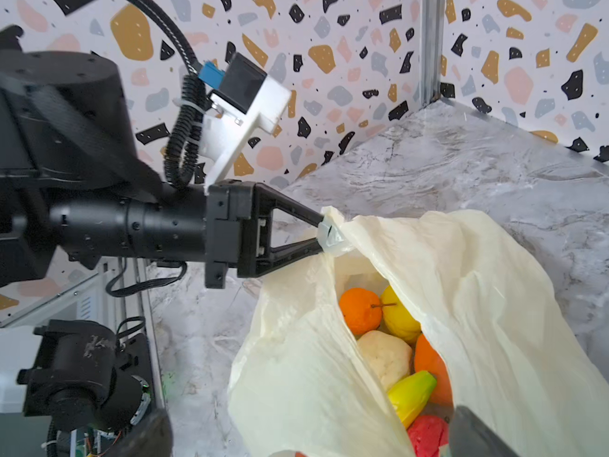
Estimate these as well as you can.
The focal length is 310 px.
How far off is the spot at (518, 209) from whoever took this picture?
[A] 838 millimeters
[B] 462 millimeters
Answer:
B
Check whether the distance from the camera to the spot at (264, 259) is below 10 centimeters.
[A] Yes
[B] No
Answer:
B
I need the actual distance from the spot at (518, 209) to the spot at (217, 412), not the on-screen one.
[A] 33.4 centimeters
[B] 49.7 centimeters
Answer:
B
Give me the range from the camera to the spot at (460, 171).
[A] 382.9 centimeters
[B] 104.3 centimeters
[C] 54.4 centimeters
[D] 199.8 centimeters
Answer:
C
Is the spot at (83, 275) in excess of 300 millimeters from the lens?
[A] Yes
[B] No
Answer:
A
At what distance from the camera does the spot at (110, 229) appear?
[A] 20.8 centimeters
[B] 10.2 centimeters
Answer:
A
